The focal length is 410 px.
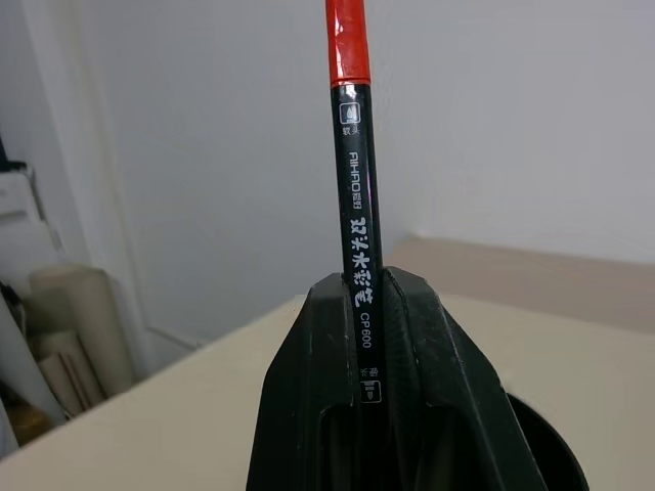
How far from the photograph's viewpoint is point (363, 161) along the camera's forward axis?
3.60 inches

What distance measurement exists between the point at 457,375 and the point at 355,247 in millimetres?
38

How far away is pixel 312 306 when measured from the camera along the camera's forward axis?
78 mm

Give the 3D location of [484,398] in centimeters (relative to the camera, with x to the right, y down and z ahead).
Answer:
(2.3, 2.2, 5.9)

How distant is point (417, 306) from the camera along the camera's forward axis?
0.076m

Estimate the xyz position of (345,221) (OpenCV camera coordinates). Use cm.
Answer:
(0.4, -0.6, 9.1)

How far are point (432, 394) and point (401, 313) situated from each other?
0.73 inches

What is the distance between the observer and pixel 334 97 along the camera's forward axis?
94 millimetres

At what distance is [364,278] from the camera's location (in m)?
0.089

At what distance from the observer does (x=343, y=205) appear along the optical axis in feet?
0.301

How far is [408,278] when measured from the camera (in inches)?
3.38

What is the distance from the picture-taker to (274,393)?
2.47 inches

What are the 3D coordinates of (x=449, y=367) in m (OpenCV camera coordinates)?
(0.019, 0.019, 0.063)

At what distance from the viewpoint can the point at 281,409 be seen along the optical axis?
0.198ft
